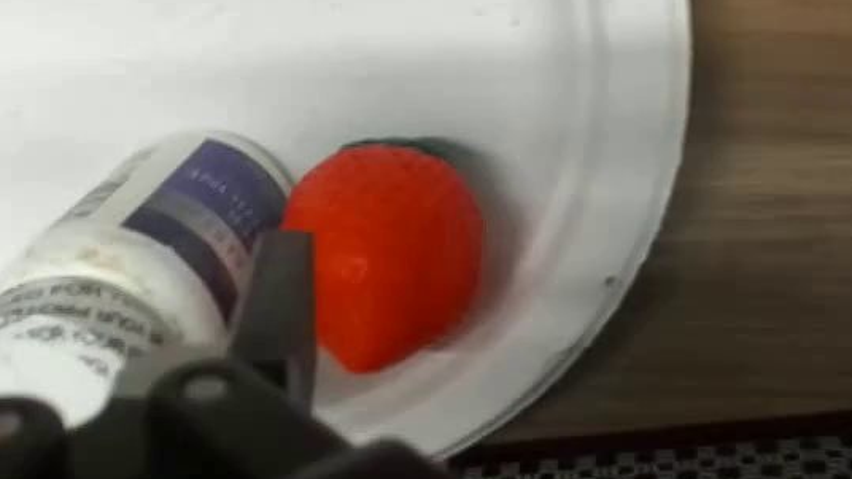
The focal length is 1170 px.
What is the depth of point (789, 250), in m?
0.251
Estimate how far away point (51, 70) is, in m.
0.265
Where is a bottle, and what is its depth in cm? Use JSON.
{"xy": [105, 280], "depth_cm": 19.3}
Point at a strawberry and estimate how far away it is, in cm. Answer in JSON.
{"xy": [391, 257], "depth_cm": 21.6}
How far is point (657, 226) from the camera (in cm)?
23.4
